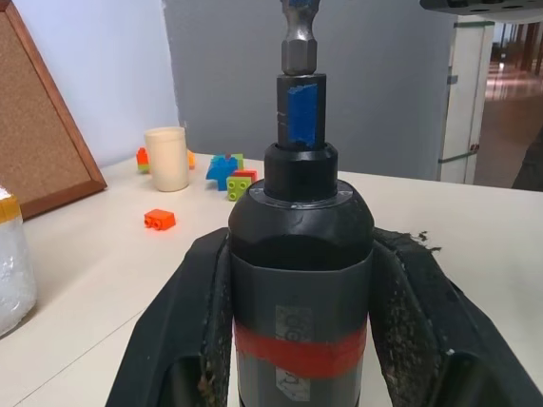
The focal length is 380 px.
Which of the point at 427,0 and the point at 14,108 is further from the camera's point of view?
the point at 14,108

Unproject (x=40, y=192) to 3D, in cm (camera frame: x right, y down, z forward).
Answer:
(-31.9, -1.5, 50.8)

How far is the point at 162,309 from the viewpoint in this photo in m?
0.067

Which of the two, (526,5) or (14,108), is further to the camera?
(14,108)

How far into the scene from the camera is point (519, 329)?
0.821ft

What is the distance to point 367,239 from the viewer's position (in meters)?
0.080

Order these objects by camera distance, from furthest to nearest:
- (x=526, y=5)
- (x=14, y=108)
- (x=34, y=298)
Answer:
(x=14, y=108)
(x=34, y=298)
(x=526, y=5)

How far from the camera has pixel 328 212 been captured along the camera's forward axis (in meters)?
0.077

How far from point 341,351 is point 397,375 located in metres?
0.014

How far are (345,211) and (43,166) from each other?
1.837 feet

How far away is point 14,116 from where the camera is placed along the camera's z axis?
507 mm

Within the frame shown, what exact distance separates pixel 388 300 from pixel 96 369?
9.16 inches

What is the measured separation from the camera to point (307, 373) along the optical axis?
84mm

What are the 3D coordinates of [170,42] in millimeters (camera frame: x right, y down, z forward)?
(-222, -356, 820)

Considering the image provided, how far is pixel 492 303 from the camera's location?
276 millimetres

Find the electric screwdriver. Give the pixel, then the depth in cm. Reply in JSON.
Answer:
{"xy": [300, 288], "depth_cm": 7.7}

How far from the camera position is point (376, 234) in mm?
87

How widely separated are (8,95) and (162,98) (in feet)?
1.160
